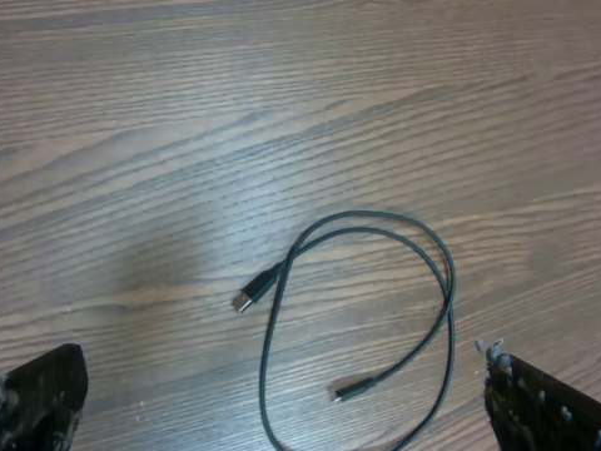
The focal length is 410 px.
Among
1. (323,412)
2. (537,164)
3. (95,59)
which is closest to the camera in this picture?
(95,59)

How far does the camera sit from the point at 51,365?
8.1 cm

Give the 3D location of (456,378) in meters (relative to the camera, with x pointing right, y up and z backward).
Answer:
(0.139, -0.137, -0.364)

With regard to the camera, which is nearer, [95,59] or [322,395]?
[95,59]

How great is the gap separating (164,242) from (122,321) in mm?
66

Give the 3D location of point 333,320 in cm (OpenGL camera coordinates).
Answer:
(2.7, -7.9, -33.9)

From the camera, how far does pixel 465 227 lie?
0.371 metres

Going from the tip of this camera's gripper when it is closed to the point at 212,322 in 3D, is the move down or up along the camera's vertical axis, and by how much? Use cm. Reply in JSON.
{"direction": "down", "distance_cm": 4.2}

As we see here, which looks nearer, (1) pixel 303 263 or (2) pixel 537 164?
(1) pixel 303 263

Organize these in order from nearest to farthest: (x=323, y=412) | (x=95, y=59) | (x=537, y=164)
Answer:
(x=95, y=59), (x=323, y=412), (x=537, y=164)

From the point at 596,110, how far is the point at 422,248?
0.241 m

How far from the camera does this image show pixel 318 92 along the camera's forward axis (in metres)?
0.343

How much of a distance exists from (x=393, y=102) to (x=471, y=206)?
0.387ft

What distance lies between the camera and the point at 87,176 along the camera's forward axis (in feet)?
0.977

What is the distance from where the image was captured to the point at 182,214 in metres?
0.313

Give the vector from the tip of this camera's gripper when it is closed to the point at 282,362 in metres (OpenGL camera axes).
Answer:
(-0.012, -0.077, -0.232)

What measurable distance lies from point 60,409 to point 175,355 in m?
0.237

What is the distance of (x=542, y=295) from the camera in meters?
0.389

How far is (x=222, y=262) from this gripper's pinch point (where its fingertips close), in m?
0.232

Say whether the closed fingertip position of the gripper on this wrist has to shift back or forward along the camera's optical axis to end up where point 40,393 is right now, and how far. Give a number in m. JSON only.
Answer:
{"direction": "back", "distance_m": 0.018}

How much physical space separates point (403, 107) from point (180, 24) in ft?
0.650

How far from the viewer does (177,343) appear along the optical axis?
309 mm

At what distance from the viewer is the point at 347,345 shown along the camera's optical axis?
13.42 inches

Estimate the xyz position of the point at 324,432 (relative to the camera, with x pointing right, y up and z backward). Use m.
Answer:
(0.020, -0.171, -0.334)

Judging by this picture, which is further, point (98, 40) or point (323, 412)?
point (323, 412)

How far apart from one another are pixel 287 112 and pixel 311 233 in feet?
0.335

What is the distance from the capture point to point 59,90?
11.63 inches
